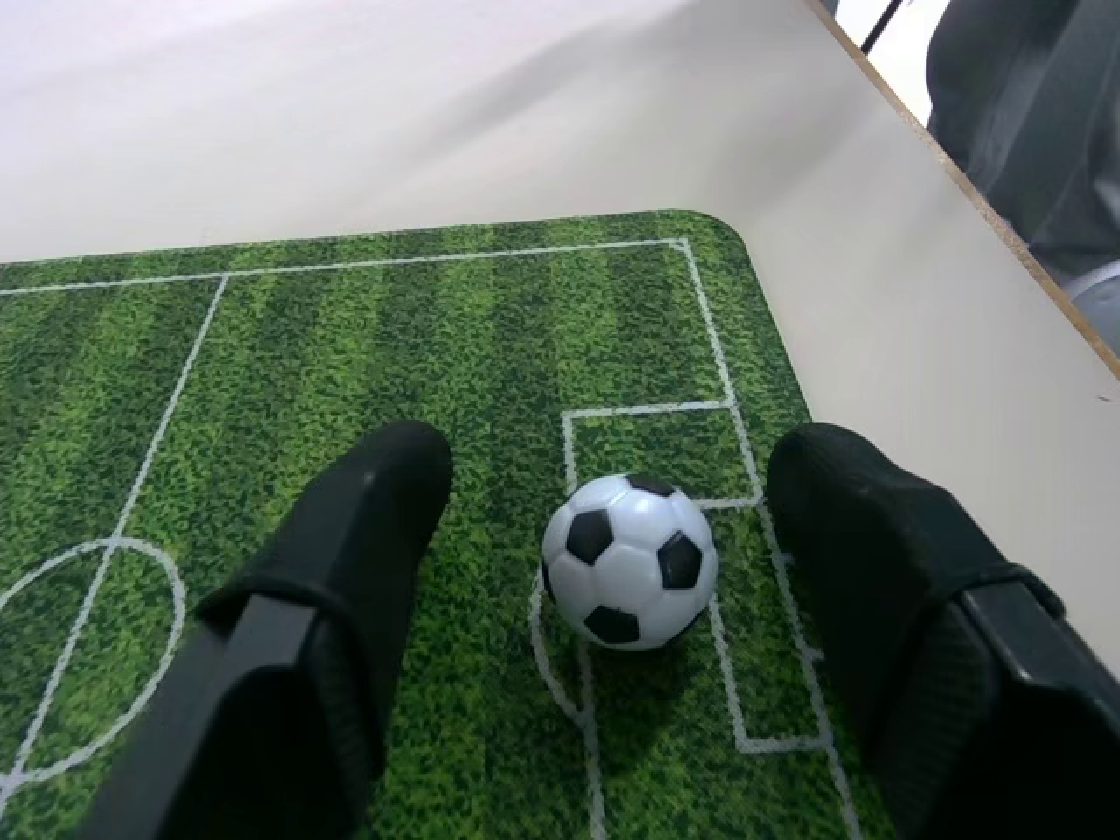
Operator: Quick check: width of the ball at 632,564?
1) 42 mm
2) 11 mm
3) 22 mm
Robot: 3) 22 mm
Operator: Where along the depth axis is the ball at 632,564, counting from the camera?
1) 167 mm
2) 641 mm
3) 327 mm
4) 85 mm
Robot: 4) 85 mm
